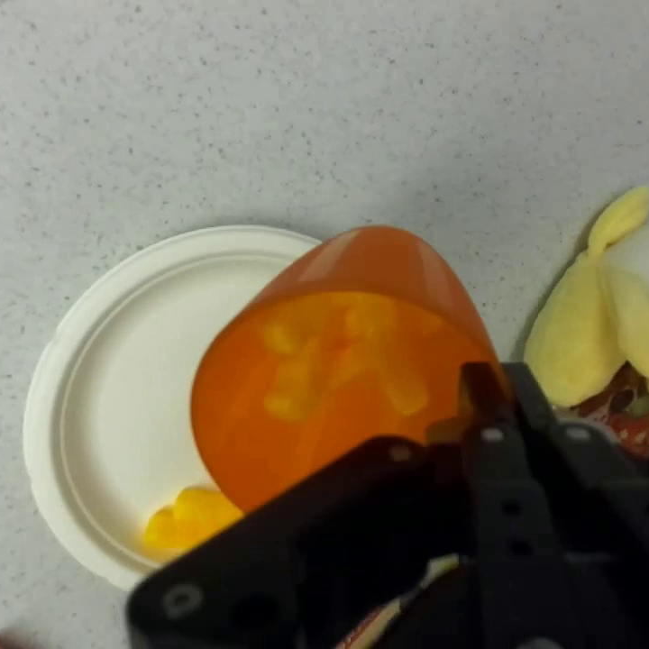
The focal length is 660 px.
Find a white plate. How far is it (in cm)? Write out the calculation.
Location: (110, 449)
Endpoints: (68, 551), (210, 228)
Size in the image = √((210 - 68)² + (551 - 228)²) = 353 px
True size ≈ 14.9 cm
Distance from the camera = focal length · true size / size in the image = 660 · 14.9 / 353 = 27.9 cm
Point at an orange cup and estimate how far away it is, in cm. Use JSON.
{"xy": [331, 366], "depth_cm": 20.2}
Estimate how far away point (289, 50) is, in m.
0.29
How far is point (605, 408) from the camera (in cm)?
35.8
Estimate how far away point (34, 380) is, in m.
0.26
